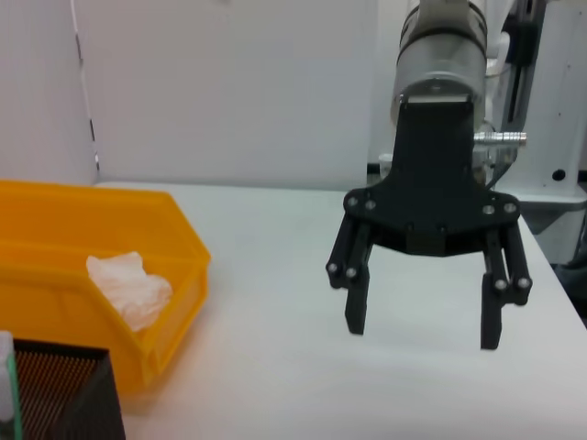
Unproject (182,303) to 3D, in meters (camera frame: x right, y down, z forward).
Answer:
(-0.084, 0.066, 0.451)

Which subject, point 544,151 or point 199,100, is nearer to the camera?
point 199,100

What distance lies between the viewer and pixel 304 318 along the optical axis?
52.2 centimetres

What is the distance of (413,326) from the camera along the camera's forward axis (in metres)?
0.509

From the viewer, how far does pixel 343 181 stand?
81.4 cm

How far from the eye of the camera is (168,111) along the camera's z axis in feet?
2.612

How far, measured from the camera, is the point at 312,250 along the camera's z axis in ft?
2.099

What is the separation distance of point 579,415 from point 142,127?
644mm

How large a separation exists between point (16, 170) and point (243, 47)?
1.057 feet

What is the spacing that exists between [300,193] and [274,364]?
1.197ft

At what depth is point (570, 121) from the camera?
6.388 ft

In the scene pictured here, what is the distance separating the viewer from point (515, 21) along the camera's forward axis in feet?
6.087

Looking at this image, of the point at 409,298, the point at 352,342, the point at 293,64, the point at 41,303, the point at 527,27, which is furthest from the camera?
the point at 527,27

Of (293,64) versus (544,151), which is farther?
(544,151)

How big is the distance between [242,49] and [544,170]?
1.614 m

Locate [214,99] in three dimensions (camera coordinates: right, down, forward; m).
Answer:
(-0.102, -0.172, 0.782)

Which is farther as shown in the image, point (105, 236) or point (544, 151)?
point (544, 151)

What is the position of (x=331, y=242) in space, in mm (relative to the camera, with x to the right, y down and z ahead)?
(53, 24, 657)

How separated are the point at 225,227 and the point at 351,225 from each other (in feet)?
1.314

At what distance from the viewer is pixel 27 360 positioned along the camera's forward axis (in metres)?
0.321

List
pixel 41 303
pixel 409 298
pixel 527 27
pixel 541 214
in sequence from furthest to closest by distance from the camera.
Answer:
pixel 541 214 → pixel 527 27 → pixel 409 298 → pixel 41 303

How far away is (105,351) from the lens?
307mm
